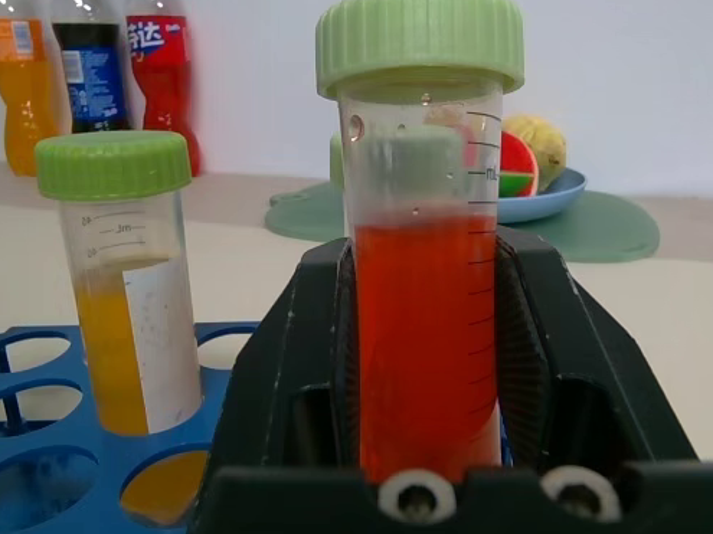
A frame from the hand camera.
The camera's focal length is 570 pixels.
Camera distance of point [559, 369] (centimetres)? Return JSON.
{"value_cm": 6.6}
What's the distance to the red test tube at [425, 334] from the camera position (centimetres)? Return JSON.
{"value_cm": 8.7}
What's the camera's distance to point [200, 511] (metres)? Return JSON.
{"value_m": 0.058}
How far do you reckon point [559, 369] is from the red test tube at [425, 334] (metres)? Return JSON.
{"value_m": 0.025}
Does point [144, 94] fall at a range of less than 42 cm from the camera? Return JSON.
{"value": false}
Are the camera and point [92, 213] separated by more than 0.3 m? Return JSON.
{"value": false}
